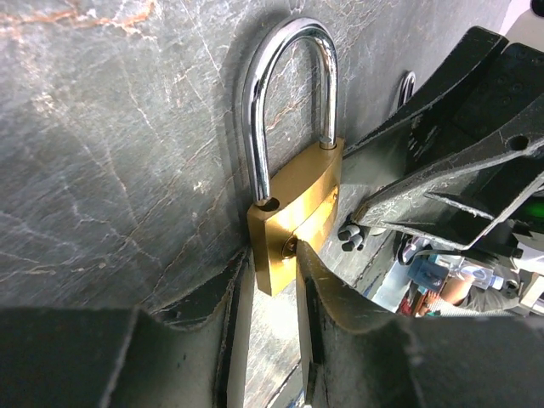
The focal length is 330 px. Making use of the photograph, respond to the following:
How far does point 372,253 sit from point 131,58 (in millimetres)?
362

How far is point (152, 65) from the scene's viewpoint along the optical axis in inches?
3.16

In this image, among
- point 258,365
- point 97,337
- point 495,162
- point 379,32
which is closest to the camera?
point 97,337

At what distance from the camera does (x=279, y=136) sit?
0.450 ft

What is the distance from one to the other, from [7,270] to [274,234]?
0.084m

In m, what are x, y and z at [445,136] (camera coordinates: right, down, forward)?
(0.103, -0.042, 0.201)

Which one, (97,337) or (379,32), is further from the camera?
(379,32)

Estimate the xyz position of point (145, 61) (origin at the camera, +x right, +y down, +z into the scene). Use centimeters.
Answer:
(-3.1, -3.4, 7.9)

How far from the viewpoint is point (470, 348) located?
0.103ft

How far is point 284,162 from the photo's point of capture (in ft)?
0.487

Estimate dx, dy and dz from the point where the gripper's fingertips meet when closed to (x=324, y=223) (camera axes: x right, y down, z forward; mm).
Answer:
(25, -9, 17)

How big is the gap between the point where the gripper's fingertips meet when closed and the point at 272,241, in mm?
16

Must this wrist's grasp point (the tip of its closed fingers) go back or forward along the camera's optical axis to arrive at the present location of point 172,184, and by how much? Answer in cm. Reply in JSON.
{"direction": "back", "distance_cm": 4.9}

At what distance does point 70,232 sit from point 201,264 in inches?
2.13

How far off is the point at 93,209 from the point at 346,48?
0.129 metres

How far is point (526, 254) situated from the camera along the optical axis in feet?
1.379

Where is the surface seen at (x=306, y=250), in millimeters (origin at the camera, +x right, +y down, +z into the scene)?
(11, 17, 126)

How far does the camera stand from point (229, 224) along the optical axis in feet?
0.434

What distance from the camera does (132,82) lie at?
78mm

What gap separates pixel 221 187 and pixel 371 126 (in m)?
0.141

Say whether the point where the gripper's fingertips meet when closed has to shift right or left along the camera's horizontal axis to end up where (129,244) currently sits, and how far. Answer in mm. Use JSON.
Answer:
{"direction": "left", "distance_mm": 41}

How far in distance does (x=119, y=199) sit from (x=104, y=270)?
2.1 centimetres

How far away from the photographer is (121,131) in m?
0.080

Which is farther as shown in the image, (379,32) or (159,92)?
(379,32)

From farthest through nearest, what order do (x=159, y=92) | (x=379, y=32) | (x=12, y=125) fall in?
(x=379, y=32)
(x=159, y=92)
(x=12, y=125)

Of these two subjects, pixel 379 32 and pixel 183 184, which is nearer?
pixel 183 184

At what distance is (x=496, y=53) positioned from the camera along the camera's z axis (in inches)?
7.05
